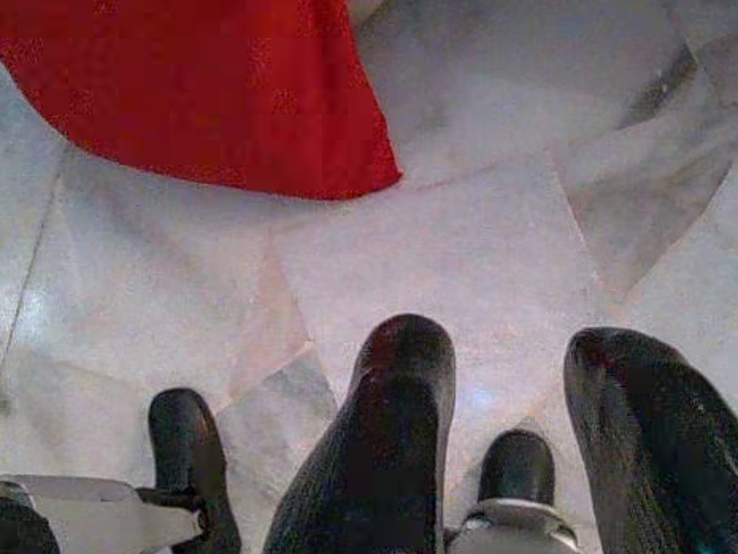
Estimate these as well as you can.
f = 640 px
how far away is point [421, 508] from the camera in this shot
5.9 centimetres.
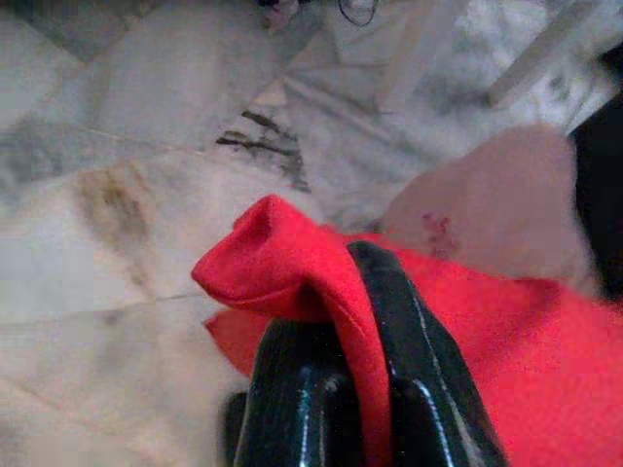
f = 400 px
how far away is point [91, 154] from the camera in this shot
70.7 centimetres.
